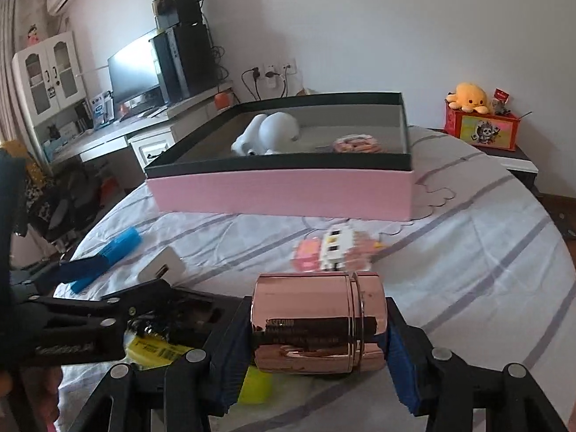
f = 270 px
width (the copper-coloured cylinder) (cm):
5.0
the copper-coloured cylinder distance from lens (cm):
9.4
